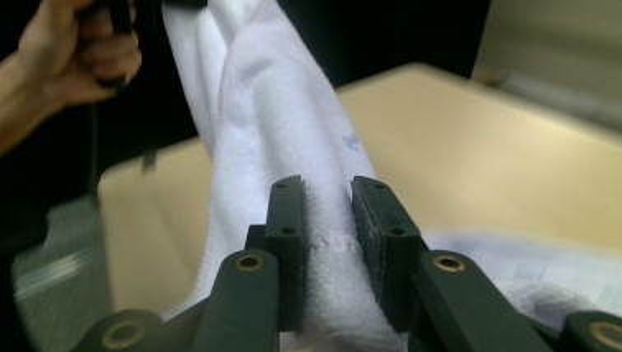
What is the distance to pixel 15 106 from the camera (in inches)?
11.26

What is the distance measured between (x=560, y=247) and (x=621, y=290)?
0.052 metres

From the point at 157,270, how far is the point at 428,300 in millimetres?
355

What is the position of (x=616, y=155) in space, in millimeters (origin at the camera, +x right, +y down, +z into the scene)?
(362, -24, 439)

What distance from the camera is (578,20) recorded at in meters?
1.319

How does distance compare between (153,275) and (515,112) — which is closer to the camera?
(153,275)

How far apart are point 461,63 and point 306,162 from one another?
1413 millimetres

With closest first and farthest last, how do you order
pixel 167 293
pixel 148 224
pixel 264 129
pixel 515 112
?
1. pixel 264 129
2. pixel 167 293
3. pixel 148 224
4. pixel 515 112

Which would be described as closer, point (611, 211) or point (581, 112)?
point (611, 211)

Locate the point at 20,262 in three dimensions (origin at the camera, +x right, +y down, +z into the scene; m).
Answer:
(-1.159, 0.345, 1.353)

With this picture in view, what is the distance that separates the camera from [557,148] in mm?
463

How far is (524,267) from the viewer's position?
32.6 centimetres

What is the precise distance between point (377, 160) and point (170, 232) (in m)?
0.276

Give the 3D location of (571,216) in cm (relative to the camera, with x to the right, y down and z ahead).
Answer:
(26.2, 4.1, 36.8)

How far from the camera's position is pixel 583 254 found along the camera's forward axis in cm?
33.1

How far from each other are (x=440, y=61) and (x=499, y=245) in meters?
1.112

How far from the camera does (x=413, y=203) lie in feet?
1.332

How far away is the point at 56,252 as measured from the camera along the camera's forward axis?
138.5 cm

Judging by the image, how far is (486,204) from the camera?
0.393m

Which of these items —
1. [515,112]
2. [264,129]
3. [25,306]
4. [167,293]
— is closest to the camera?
[264,129]

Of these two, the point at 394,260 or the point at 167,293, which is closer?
the point at 394,260

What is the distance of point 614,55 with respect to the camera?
1266mm

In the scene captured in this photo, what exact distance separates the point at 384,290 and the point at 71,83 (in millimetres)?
321
